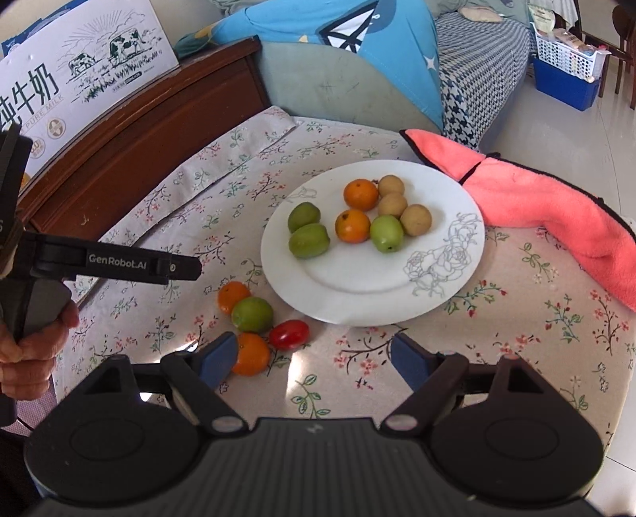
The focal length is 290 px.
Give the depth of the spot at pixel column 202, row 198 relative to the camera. 40.1 cm
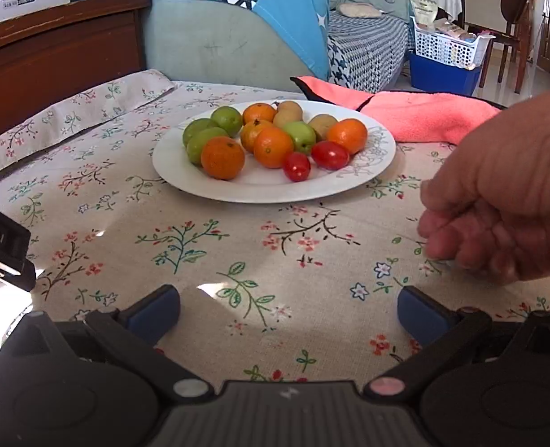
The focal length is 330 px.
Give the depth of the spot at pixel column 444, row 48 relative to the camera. 137.3 cm
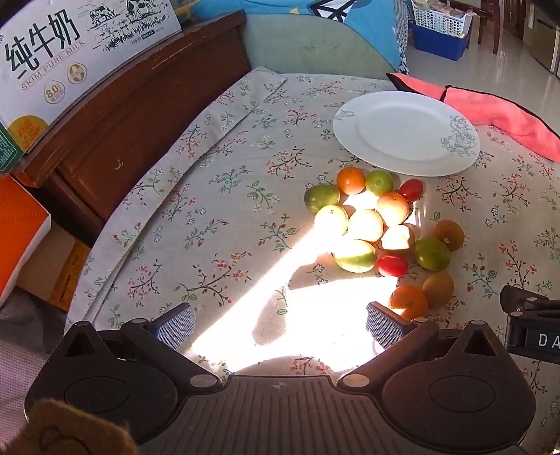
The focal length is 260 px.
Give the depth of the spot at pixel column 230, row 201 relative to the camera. 29.7 cm
